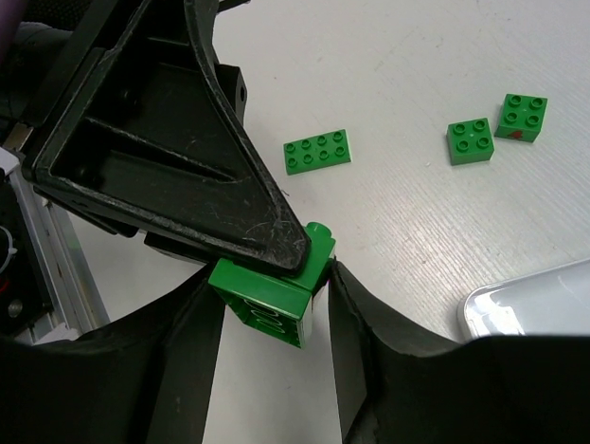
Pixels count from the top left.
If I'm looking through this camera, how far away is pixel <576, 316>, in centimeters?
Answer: It's about 27.5 cm away.
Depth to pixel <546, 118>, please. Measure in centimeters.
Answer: 32.1 cm or so.
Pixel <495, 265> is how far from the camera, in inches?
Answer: Roughly 11.8 in from the viewpoint.
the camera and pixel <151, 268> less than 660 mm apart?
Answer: Yes
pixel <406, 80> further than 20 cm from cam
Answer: Yes
